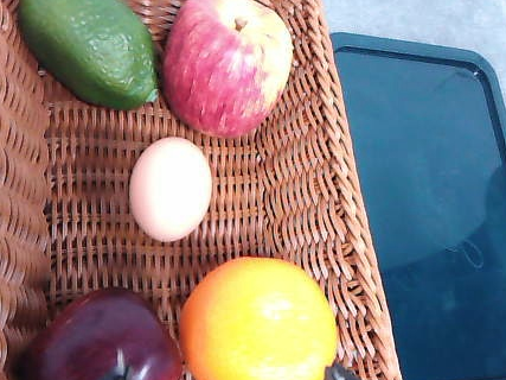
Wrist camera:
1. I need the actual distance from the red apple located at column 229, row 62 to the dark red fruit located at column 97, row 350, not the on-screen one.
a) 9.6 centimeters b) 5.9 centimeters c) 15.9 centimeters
c) 15.9 centimeters
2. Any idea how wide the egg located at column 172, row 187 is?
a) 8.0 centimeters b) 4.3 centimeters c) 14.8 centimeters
b) 4.3 centimeters
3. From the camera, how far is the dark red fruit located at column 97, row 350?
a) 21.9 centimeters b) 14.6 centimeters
a) 21.9 centimeters
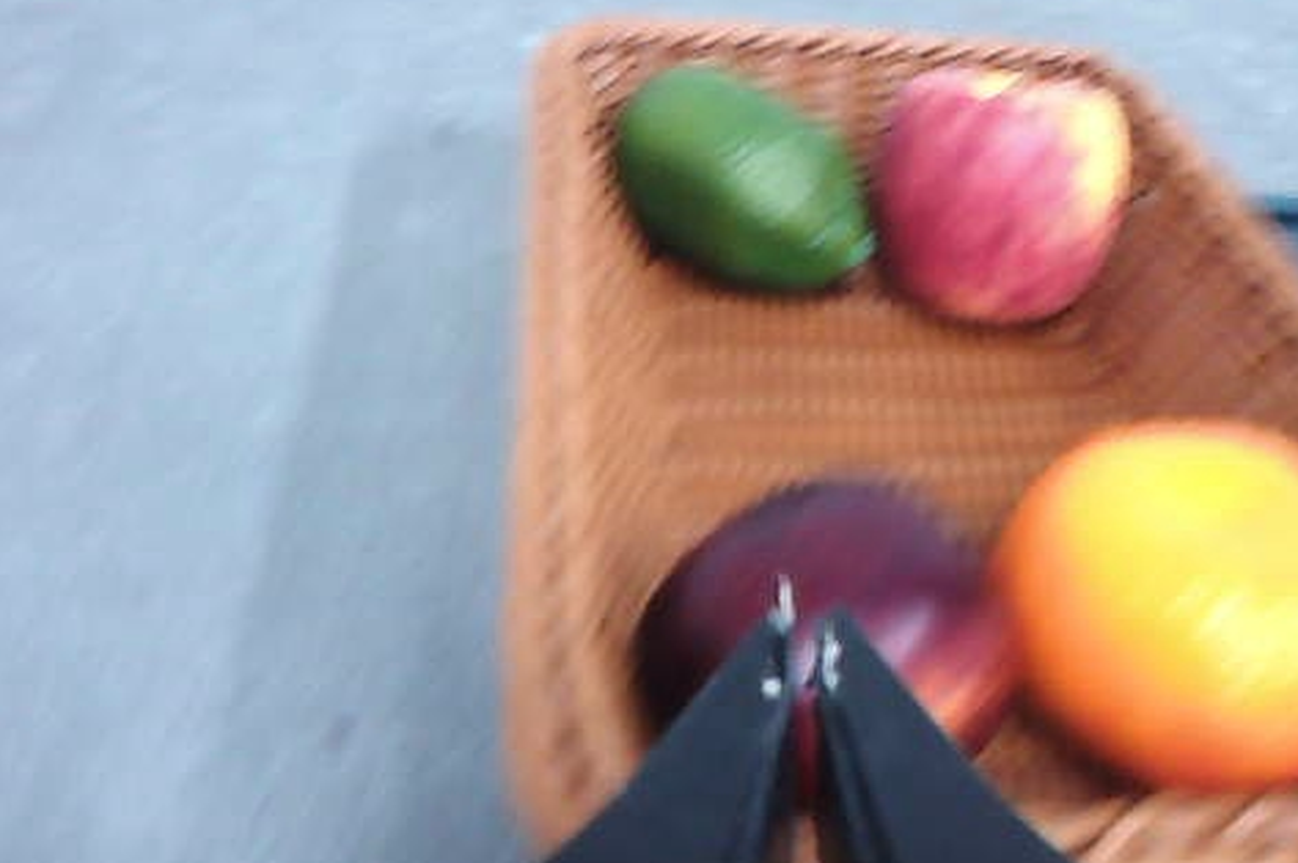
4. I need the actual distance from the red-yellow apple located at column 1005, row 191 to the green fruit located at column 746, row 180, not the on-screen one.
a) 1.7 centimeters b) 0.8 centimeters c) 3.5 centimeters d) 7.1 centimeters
d) 7.1 centimeters
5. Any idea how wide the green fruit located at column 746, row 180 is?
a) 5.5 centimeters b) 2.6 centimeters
a) 5.5 centimeters
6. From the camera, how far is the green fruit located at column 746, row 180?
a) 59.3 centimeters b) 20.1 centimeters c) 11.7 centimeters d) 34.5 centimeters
d) 34.5 centimeters
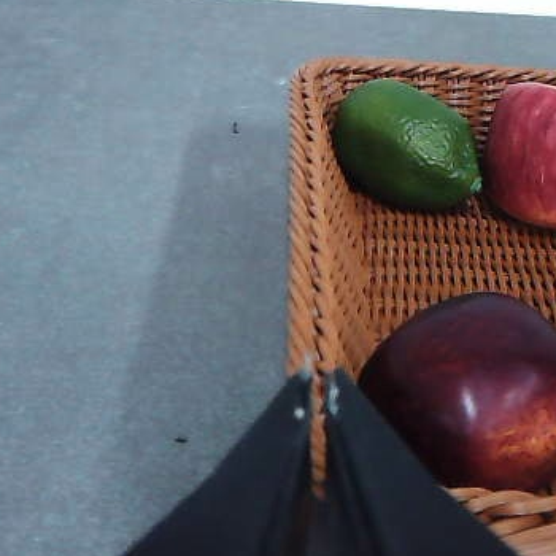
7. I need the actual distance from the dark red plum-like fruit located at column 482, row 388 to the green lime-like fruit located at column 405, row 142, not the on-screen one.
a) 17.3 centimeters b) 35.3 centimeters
a) 17.3 centimeters
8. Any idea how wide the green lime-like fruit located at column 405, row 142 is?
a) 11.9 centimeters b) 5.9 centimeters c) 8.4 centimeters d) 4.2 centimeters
b) 5.9 centimeters
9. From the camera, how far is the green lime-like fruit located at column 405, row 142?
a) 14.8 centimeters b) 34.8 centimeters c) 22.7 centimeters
b) 34.8 centimeters
